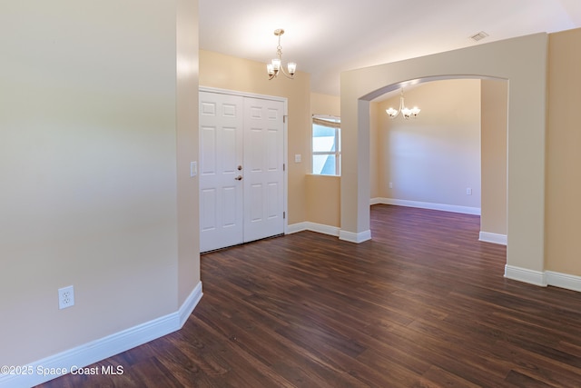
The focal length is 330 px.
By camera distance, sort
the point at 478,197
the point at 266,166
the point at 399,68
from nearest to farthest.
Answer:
1. the point at 399,68
2. the point at 266,166
3. the point at 478,197

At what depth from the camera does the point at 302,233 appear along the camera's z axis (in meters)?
5.39

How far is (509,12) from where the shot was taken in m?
4.27

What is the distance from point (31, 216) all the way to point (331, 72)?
525cm

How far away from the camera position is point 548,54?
123 inches

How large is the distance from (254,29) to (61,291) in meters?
3.41

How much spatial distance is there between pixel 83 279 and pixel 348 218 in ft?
11.7

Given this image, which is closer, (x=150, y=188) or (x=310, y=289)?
(x=150, y=188)

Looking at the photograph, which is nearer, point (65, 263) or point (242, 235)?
point (65, 263)

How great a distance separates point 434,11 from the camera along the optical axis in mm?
4234

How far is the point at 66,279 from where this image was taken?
1922 millimetres

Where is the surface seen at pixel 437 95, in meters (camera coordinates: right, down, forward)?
(3.34, -2.23, 7.50)

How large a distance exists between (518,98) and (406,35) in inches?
87.5

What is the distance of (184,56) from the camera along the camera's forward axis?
2475 mm

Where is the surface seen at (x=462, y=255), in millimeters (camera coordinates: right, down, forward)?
(2167, 778, 4148)

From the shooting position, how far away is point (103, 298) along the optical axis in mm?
2070

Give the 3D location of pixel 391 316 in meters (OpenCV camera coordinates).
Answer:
(0.80, 0.97, 2.60)

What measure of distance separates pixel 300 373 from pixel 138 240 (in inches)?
52.3

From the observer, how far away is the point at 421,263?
12.8 ft

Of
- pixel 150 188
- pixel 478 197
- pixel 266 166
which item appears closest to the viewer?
pixel 150 188

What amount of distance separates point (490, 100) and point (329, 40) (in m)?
2.41

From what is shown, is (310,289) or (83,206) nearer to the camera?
(83,206)

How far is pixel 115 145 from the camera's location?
2057 mm
